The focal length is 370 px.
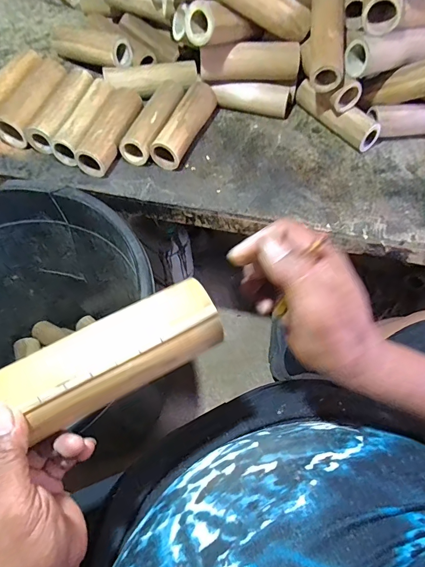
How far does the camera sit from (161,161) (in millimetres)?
708

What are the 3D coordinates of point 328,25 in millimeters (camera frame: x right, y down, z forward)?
(191, -413, 671)

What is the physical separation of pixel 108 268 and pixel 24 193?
8.17 inches

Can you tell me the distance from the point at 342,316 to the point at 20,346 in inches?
36.03

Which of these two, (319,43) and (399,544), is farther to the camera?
(319,43)

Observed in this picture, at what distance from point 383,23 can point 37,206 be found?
2.157 ft

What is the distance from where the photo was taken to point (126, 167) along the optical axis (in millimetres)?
722

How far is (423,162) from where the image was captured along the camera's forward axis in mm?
735

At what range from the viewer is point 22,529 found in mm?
194

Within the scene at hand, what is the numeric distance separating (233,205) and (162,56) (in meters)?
0.39

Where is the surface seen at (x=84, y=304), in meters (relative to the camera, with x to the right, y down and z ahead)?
(-0.343, 0.064, 1.019)

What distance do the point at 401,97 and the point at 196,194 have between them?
421 mm

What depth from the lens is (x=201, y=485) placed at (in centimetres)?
26.5

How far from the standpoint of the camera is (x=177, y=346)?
267 millimetres

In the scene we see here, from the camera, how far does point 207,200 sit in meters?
0.67

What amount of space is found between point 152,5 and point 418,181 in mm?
630

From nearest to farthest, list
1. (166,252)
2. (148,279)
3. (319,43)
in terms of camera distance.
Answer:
(148,279)
(319,43)
(166,252)

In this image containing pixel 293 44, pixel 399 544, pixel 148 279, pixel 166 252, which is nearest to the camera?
pixel 399 544

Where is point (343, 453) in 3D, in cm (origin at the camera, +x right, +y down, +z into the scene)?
(9.9, 12.8, 26.2)

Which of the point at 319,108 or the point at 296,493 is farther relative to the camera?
the point at 319,108

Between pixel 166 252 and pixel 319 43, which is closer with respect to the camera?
pixel 319 43

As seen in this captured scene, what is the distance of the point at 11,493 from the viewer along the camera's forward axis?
0.20 metres

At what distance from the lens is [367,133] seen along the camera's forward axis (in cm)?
71.3
